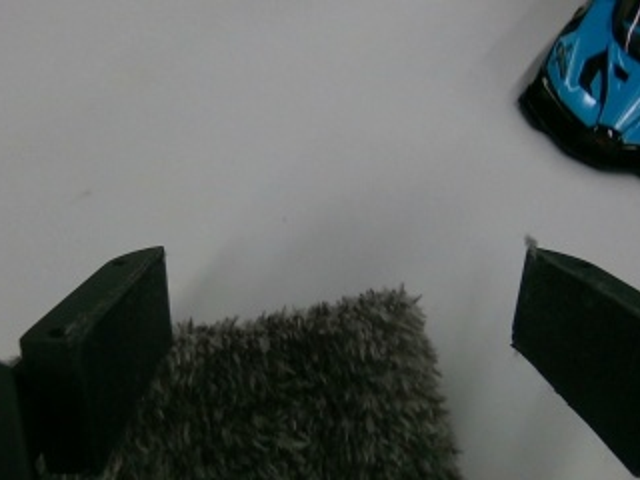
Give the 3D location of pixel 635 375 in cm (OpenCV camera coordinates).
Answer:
(4.9, 2.1, 7.0)

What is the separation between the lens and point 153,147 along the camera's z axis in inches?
7.03

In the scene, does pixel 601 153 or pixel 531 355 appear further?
pixel 601 153

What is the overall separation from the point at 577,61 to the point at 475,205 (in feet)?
0.217

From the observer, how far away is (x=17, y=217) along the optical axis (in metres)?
0.164

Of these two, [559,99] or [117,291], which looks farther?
[559,99]

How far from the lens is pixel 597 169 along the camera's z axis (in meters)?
0.164

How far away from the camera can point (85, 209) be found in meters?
0.165

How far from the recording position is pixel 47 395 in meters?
0.060

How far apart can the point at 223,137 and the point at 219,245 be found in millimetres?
51

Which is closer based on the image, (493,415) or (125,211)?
(493,415)

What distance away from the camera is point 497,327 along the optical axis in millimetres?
137

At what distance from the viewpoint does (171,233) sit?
0.158 meters

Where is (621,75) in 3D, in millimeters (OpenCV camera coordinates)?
(106, -58, 156)

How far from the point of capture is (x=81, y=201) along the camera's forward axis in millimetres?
167

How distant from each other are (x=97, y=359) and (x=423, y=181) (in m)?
0.130

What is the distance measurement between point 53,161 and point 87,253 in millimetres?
52
